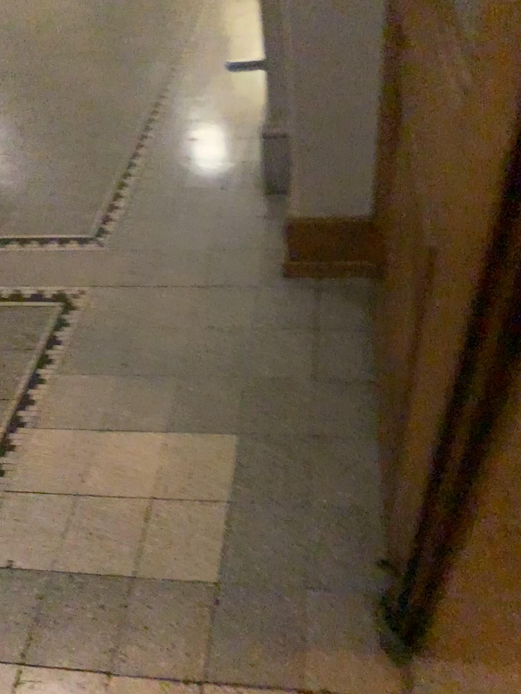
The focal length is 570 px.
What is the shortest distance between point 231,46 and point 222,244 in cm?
189

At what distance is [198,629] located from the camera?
1.26 meters

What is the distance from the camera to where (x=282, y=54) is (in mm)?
1695

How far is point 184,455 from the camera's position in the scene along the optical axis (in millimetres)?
1557

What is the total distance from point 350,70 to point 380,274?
1.86 ft

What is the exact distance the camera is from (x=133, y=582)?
134 cm

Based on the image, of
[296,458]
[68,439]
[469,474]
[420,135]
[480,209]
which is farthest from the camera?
[68,439]

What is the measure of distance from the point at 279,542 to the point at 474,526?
46 centimetres

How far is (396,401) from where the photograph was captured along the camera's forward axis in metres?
1.13

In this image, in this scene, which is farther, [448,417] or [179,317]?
[179,317]

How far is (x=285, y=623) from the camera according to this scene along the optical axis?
4.09 feet

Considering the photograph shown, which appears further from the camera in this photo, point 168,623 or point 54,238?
point 54,238

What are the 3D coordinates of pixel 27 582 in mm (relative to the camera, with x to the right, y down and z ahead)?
(-550, 577, 1359)

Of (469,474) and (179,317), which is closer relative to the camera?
(469,474)

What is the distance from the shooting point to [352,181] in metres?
1.76

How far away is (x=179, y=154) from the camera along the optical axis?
2.64m

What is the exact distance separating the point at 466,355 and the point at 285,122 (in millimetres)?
1595

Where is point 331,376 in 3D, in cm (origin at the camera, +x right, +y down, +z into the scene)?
(21, 11, 170)

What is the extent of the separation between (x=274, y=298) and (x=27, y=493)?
96cm

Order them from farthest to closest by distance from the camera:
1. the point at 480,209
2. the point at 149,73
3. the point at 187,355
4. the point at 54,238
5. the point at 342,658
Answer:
the point at 149,73 > the point at 54,238 > the point at 187,355 > the point at 342,658 > the point at 480,209

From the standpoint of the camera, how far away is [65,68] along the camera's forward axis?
345 centimetres

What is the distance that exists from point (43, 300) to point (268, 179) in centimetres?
97

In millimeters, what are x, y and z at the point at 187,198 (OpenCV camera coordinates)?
(-301, -593, 2395)
